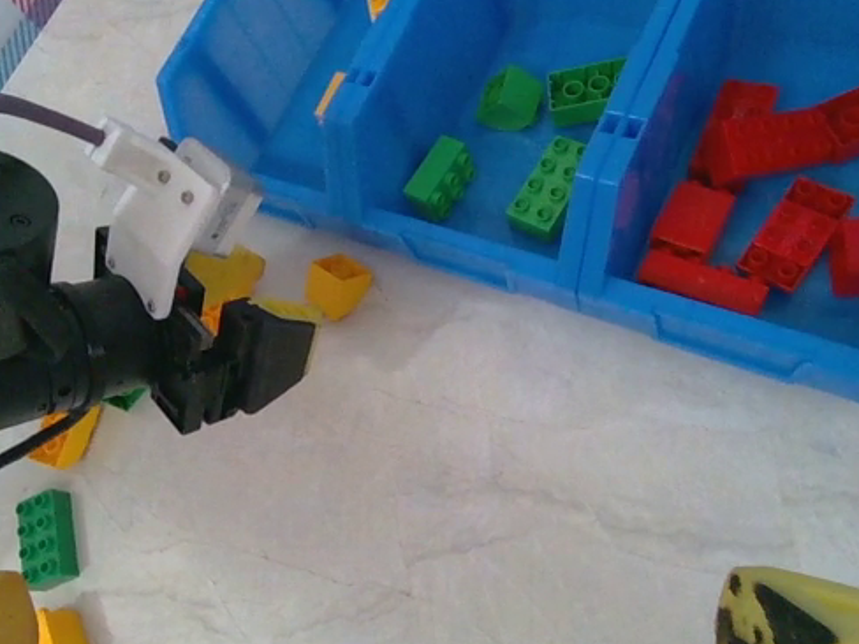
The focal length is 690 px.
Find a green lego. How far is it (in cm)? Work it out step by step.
Pixel: (48, 553)
Edges: (42, 494), (51, 587)
Apparent span = sqrt((51 - 42)**2 + (587 - 494)**2) = 93 px
Real span ~ 6.4 cm
Depth = focal length * real span / apparent span = 690 * 6.4 / 93 = 47.5 cm
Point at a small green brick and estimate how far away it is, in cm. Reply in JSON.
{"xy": [537, 212], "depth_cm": 43.3}
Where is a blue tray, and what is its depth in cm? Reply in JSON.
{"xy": [812, 7], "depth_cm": 39.9}
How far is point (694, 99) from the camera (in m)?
0.391
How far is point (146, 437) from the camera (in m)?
0.504
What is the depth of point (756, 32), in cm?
42.2
